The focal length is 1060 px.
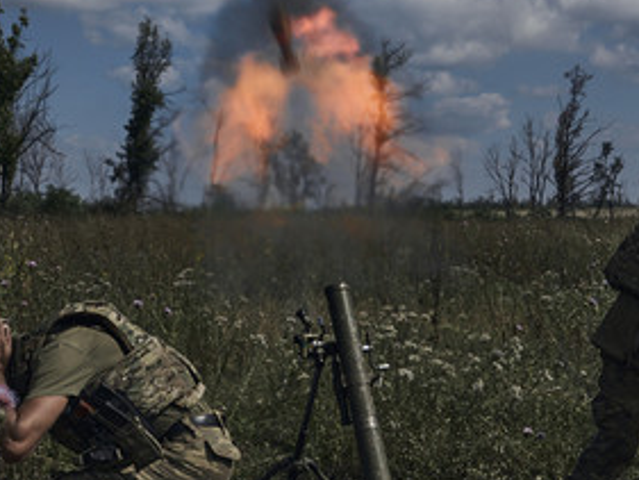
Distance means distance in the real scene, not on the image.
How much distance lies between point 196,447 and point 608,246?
376 inches

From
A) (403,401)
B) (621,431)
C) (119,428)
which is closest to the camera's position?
(119,428)

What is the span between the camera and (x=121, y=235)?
12158mm

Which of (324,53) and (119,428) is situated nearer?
(119,428)

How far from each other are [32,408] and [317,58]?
400 cm

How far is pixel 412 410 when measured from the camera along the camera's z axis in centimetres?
621

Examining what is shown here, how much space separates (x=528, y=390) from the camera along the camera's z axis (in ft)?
20.9

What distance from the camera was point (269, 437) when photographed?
22.2 feet

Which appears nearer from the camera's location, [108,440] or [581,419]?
[108,440]

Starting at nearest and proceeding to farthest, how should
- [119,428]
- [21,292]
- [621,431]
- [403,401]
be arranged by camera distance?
[119,428], [621,431], [403,401], [21,292]

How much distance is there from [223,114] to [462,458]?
2701 mm

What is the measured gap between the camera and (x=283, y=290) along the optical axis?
32.4 ft

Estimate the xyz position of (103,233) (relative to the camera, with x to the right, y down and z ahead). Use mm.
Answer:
(-2516, -76, 12317)

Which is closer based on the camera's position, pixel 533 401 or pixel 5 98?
pixel 533 401

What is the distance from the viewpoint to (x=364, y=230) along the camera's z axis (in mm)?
7196

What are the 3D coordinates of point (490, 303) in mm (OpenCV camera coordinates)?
(1595, 598, 9848)

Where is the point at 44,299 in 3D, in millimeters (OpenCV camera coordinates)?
(-2060, 445, 7909)

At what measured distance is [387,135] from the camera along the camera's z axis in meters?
6.94

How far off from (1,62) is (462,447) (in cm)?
2935

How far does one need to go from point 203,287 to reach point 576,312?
10.3ft

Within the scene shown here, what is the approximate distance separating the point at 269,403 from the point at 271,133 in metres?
1.81

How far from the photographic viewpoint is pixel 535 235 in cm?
1378

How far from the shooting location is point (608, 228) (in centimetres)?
1567
